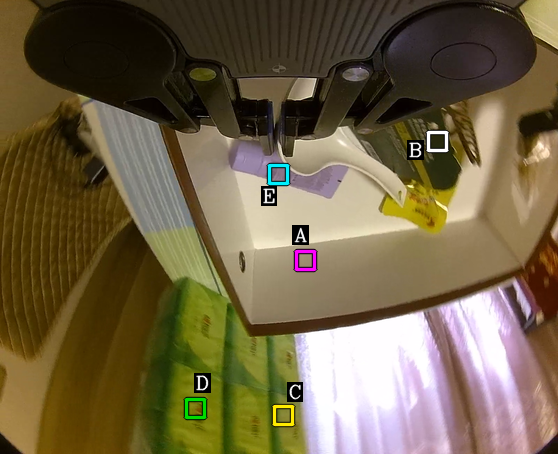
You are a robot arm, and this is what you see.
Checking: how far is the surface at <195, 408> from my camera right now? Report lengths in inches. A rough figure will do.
9 inches
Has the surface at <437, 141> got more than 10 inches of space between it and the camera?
no
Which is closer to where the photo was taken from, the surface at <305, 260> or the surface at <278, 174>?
the surface at <278, 174>
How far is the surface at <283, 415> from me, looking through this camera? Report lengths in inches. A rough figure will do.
12 inches
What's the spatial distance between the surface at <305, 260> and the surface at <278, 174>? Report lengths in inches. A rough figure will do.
4 inches
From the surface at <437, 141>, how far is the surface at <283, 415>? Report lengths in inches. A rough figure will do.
16 inches
